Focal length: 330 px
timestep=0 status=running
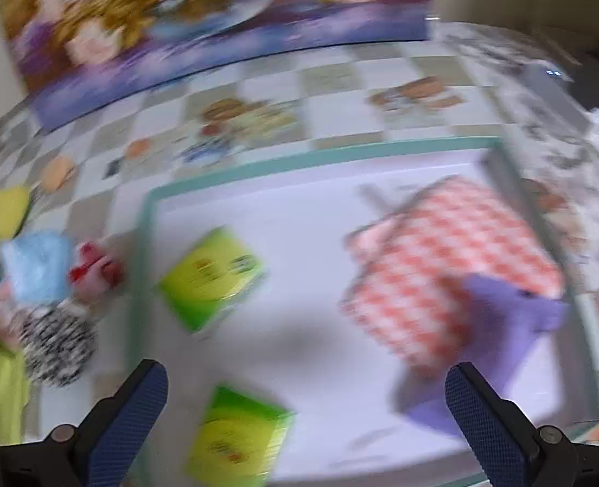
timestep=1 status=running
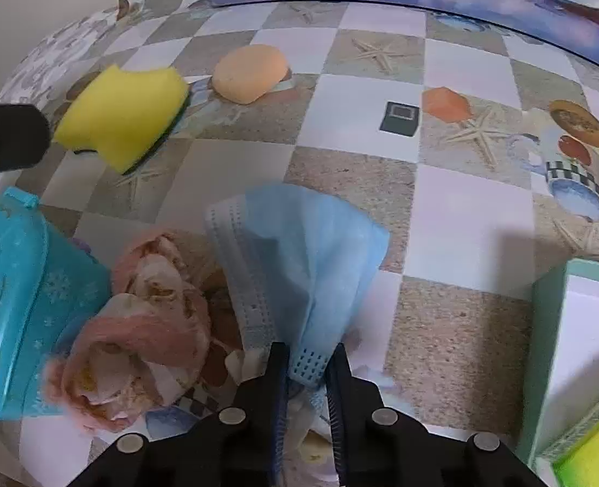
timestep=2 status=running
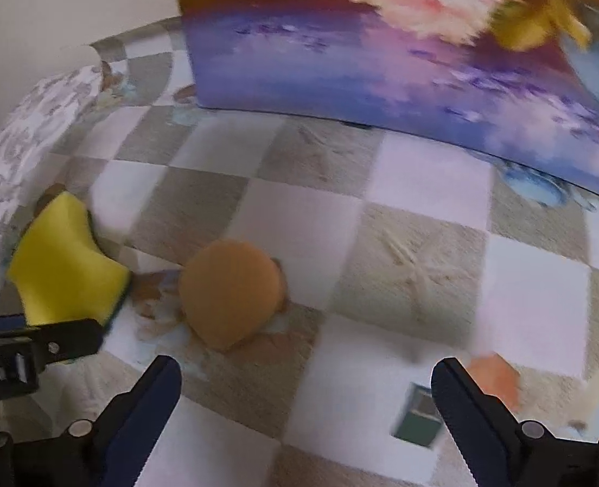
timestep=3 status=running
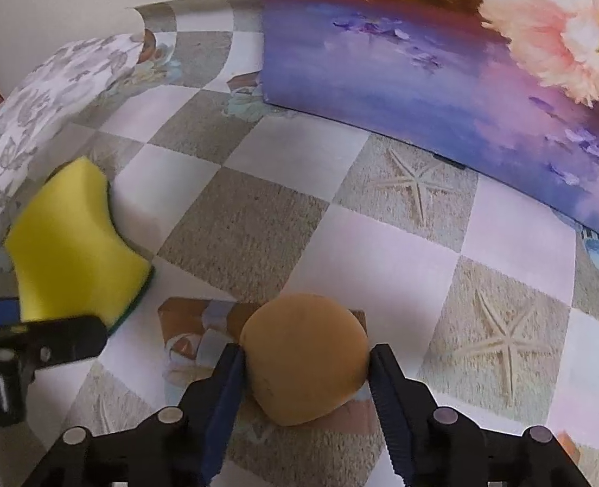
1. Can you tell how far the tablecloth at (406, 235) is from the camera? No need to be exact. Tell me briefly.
The tablecloth at (406, 235) sits about 15 cm away.
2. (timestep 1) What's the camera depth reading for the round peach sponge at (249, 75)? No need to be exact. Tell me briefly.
19 cm, roughly.
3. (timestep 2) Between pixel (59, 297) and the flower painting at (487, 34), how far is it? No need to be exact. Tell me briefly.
Around 26 cm.
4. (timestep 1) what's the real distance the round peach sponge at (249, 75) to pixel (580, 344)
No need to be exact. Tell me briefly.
24 cm
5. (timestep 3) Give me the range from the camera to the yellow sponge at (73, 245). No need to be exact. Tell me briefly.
Depth: 13 cm.
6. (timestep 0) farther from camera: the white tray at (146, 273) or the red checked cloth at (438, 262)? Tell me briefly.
The white tray is the more distant one.
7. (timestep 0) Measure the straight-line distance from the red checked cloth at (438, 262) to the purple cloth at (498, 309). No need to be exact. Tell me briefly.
6 cm or so.
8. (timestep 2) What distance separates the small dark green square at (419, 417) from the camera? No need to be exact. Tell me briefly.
About 12 cm.
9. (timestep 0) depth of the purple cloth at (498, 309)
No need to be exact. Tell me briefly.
15 cm or so.
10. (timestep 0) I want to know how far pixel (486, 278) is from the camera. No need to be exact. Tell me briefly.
Its depth is about 17 cm.
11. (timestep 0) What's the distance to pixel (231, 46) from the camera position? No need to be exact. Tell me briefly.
I'd say 36 cm.
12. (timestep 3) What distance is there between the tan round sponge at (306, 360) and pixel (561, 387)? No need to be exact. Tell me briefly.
The distance is about 12 cm.
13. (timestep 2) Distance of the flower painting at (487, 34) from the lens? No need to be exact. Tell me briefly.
Maybe 12 cm.
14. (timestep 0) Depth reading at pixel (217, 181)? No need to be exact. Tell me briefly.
Approximately 25 cm.
